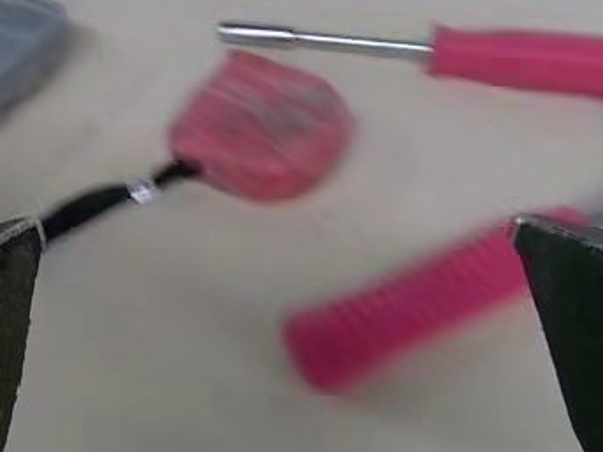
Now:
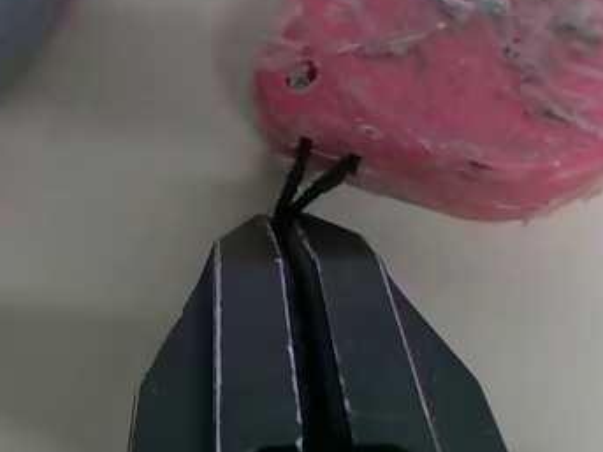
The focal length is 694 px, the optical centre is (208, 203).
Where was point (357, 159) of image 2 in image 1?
moved
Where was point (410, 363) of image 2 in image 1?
on the gripper
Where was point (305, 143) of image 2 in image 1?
moved
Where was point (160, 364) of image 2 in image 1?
on the gripper
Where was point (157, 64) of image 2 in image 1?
out of view
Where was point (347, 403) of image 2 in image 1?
on the gripper
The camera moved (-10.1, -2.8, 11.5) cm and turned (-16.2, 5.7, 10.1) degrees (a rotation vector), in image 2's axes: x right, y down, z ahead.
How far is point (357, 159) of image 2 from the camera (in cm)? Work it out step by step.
In image 1: it moved, so can't triangulate
Estimated depth ≈ 9.4 cm
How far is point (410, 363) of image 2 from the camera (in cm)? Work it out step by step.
In image 1: it moves with the camera, so can't triangulate
Estimated depth ≈ 6.5 cm
